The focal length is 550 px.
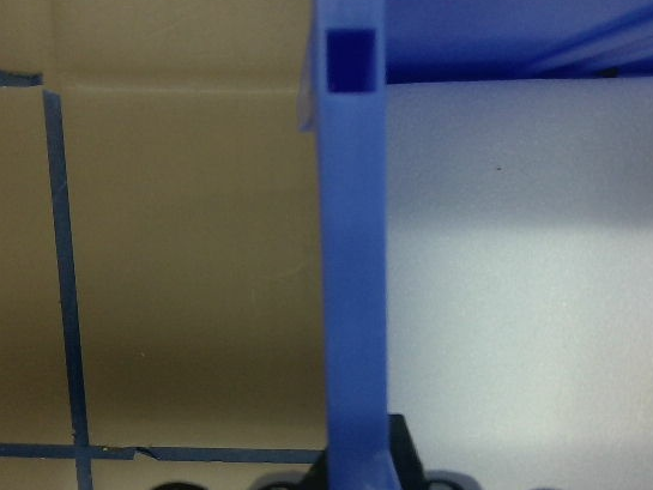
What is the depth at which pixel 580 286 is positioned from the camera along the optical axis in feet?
0.997

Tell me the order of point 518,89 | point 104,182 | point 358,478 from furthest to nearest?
point 104,182 → point 518,89 → point 358,478

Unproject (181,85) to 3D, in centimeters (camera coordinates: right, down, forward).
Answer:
(-8.4, -9.2, 32.2)

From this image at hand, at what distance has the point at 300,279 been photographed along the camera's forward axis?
0.341m

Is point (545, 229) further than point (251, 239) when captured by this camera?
No

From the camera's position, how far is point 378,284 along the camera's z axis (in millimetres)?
96

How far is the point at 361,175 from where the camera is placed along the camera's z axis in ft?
0.303

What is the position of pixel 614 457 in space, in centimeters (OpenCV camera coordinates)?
(16.8, 12.4, 32.2)

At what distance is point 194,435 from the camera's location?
36.1 cm

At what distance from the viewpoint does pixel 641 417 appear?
0.317m

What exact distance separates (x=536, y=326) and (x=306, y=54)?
200mm

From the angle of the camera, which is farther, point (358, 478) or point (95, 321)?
point (95, 321)

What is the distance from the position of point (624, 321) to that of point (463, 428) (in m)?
0.109

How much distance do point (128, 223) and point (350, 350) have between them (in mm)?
271

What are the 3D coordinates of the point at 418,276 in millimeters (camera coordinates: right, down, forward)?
(51, 17, 304)

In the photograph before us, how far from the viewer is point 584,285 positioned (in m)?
0.304

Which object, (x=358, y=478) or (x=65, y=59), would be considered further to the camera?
(x=65, y=59)

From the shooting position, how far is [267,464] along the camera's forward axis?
364 millimetres

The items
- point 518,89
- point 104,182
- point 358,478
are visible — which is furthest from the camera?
point 104,182

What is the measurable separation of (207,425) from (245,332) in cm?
6.9

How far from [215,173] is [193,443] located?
177mm

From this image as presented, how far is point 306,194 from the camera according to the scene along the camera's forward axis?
332 millimetres

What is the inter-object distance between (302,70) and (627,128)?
0.177 metres
